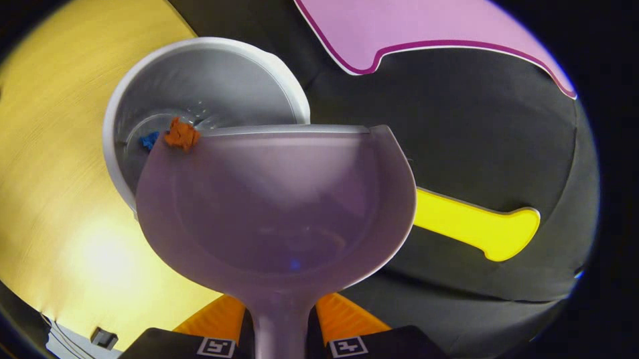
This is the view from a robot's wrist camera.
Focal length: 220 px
- the orange scrap at (x=182, y=134)–the garbage bin at (x=198, y=90) distance (millimetres): 101
- which nearer the point at (x=256, y=282) vs the dustpan at (x=278, y=207): point at (x=256, y=282)
- range the dustpan at (x=278, y=207) to the point at (x=390, y=168) (millimetres): 97
- Euclidean distance the point at (x=461, y=177) to the point at (x=243, y=303) (millimetres): 280
- the orange scrap at (x=182, y=134) depth (millimetres): 147
- distance from camera to the garbage bin at (x=198, y=90) (millimetres): 203
- the point at (x=461, y=177) camera distance (millimetres): 236
- farthest of the point at (x=243, y=303) and the point at (x=434, y=244): point at (x=434, y=244)
